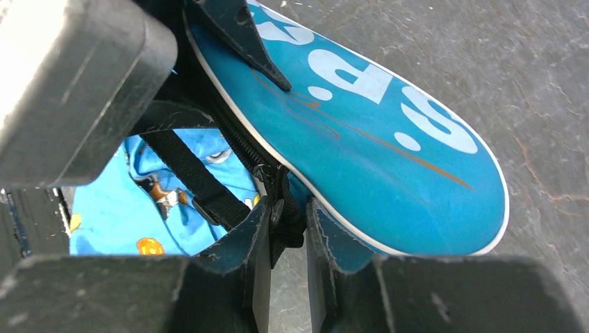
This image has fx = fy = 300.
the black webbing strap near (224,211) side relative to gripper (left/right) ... Left.
